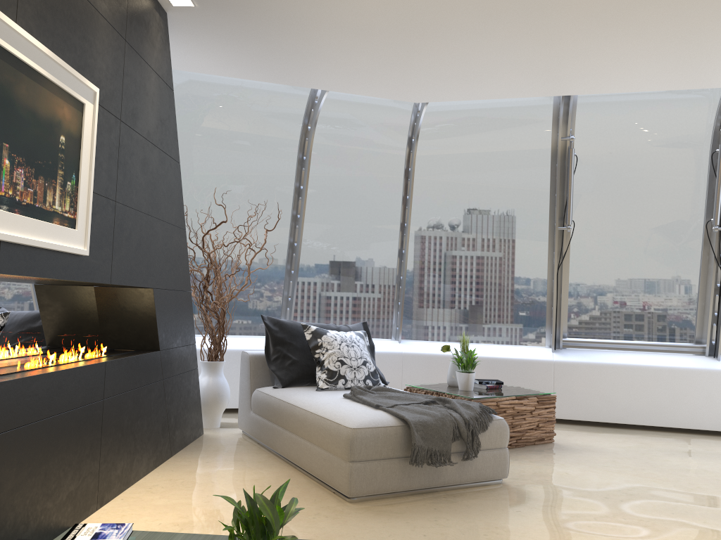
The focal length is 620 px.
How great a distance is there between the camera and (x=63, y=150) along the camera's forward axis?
2.71 meters

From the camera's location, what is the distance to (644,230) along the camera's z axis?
6.28 m

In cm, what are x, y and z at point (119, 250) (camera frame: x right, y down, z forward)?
(-129, -10, 335)

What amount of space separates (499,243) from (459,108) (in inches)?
58.4

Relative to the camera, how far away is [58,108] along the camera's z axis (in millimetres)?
2657

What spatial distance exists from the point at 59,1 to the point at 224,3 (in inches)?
51.9

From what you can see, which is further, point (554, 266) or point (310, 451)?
point (554, 266)

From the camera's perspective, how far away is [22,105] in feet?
7.86

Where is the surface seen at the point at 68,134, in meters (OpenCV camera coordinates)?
(-1.29, -0.60, 2.75)

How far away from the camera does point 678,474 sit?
4.38 meters

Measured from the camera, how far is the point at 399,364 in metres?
6.64

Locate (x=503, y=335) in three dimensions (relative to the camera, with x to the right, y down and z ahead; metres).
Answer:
(1.58, 0.73, 6.88)

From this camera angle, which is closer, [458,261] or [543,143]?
[543,143]

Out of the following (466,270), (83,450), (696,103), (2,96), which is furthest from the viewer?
(466,270)

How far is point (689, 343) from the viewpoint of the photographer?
628cm

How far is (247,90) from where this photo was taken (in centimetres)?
590

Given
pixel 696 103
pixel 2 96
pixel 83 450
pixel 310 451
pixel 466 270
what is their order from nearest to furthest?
pixel 2 96, pixel 83 450, pixel 310 451, pixel 696 103, pixel 466 270

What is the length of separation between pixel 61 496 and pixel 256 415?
2.12 m

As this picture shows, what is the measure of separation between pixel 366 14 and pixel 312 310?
365 cm

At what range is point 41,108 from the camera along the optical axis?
2531mm

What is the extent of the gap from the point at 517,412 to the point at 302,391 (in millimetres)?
1767

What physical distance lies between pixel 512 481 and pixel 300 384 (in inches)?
68.5

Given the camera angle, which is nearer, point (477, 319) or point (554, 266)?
point (554, 266)
